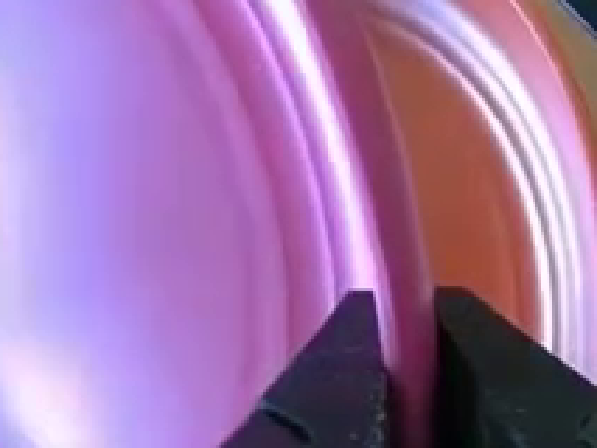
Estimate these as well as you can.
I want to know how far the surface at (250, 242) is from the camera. 131 mm.
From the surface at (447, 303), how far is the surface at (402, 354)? 14 mm.
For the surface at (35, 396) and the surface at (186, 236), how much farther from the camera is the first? 29 mm.
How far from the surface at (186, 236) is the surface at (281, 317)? 22 mm.
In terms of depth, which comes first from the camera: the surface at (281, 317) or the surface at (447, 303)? The surface at (447, 303).
